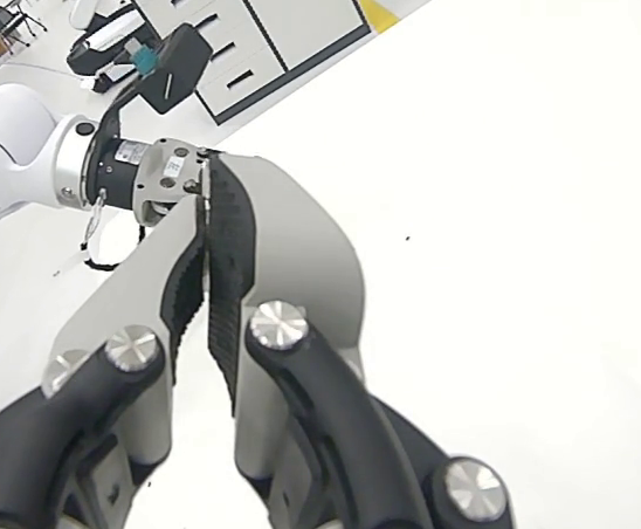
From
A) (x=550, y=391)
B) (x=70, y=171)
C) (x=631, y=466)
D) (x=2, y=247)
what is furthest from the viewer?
(x=2, y=247)

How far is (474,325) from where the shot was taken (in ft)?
1.169

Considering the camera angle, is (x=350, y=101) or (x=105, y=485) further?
(x=350, y=101)

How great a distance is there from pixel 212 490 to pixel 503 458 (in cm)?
16.8

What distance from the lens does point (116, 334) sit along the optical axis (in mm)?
86

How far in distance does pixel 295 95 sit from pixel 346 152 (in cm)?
16.1

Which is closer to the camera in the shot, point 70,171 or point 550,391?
point 550,391

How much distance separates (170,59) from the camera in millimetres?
355

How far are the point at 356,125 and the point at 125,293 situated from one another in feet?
1.571

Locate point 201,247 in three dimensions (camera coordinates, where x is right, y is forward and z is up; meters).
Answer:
(-0.023, 0.111, 0.003)

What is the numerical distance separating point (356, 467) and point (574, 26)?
0.510 metres

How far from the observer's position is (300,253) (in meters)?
0.100

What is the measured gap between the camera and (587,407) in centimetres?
30.1

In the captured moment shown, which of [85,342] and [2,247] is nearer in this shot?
[85,342]

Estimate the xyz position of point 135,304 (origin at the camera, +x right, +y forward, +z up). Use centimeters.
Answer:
(-3.1, 9.5, -0.8)

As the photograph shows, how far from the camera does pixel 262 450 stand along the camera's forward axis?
0.096 m

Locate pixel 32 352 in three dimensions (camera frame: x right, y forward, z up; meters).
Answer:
(-1.060, 1.979, -0.354)

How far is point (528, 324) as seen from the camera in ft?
1.120

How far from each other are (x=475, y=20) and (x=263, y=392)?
0.568 m

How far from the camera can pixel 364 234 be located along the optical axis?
0.448m

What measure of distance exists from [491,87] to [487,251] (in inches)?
6.91

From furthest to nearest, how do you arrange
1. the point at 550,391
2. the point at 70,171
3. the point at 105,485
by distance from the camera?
the point at 70,171
the point at 550,391
the point at 105,485

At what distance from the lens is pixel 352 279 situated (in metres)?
0.103
